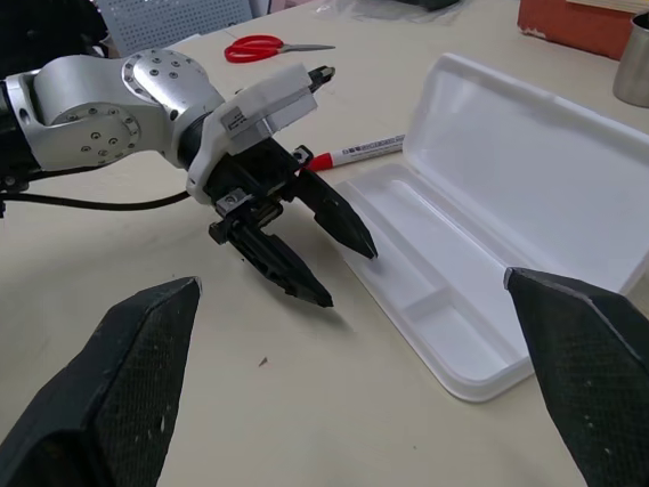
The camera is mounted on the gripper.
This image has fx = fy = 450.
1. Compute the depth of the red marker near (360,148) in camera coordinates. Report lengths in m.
0.406
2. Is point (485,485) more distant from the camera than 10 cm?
Yes
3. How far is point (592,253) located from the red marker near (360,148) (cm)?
21.4
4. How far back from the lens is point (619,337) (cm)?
6.8
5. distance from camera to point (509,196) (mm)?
297
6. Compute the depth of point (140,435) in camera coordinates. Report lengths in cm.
6.8
